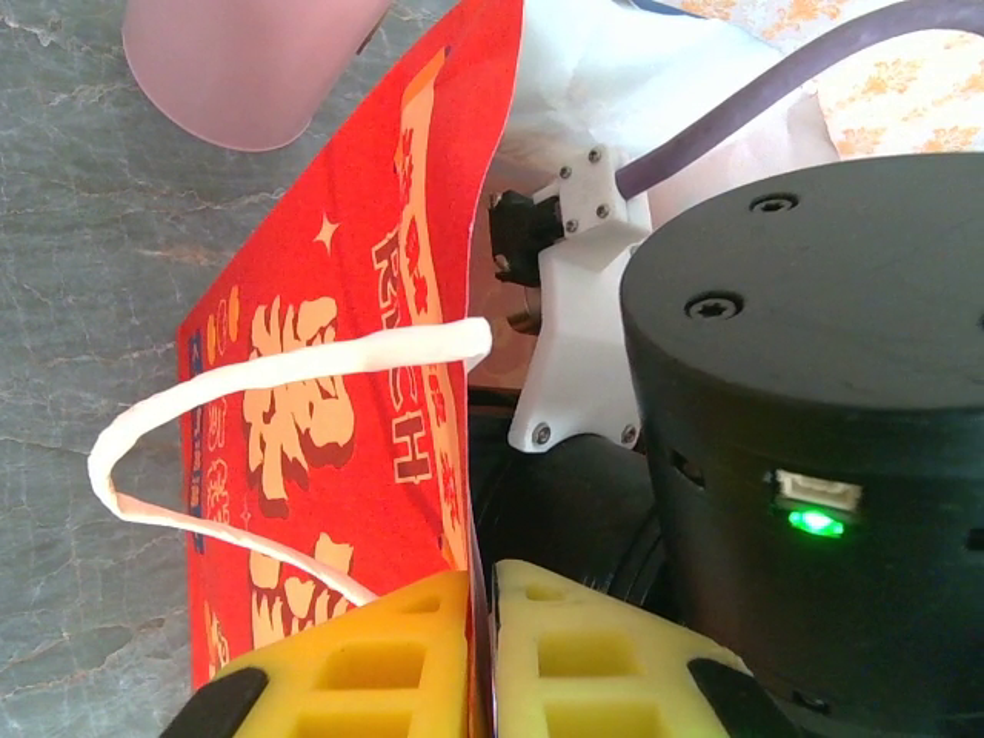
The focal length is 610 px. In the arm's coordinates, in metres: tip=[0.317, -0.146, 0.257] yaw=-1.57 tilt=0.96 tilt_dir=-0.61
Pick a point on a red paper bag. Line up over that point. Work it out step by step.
Red paper bag: pixel (340, 468)
Spot straight below the gripper: (166, 566)
Offset right in the picture ≈ -0.002 m
Offset up in the picture ≈ 0.025 m
Picture right, in the arm's axes = (cos(yaw), sin(yaw)) = (cos(-1.57), sin(-1.57)) = (0.001, -1.000)
Picture up, in the arm's axes = (-sin(yaw), cos(yaw)) = (1.000, 0.001)
Move = offset right × picture right + offset up × picture up = -0.002 × (0.001, -1.000) + 0.025 × (1.000, 0.001) = (0.025, 0.002) m
New position = tip + move = (0.317, -0.146) + (0.025, 0.002) = (0.342, -0.144) m
Distance to move = √(0.025² + 0.002²) = 0.025 m
Lined up before moving (within 0.02 m)? 0.025 ≥ 0.02, so no
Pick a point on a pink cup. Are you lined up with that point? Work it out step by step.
Pink cup: pixel (240, 73)
Spot straight below the gripper: (166, 566)
Offset right in the picture ≈ -0.009 m, after correcting for the viewing angle (in raw pixels, the point is right of the landing spot)
Offset up in the picture ≈ 0.227 m
Picture right, in the arm's axes = (cos(yaw), sin(yaw)) = (cos(-1.57), sin(-1.57)) = (0.001, -1.000)
Picture up, in the arm's axes = (-sin(yaw), cos(yaw)) = (1.000, 0.001)
Move = offset right × picture right + offset up × picture up = -0.009 × (0.001, -1.000) + 0.227 × (1.000, 0.001) = (0.227, 0.009) m
New position = tip + move = (0.317, -0.146) + (0.227, 0.009) = (0.544, -0.137) m
Distance to move = √(0.227² + 0.009²) = 0.227 m
Lined up (within 0.02 m)? 0.227 ≥ 0.02, so no
